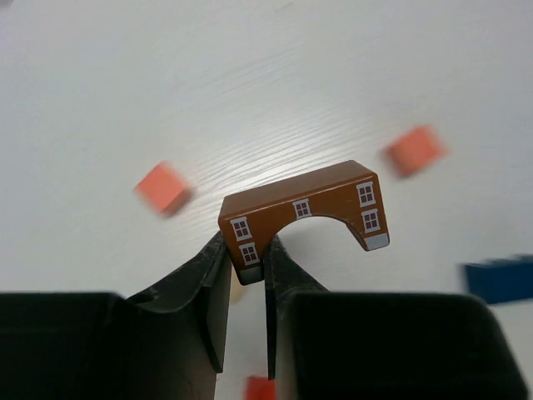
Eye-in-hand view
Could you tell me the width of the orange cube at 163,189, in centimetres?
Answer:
around 3.5 centimetres
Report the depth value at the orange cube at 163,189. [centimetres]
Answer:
around 24.7 centimetres
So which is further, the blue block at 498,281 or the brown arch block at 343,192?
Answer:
the blue block
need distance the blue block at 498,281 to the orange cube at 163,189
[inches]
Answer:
around 10.5 inches
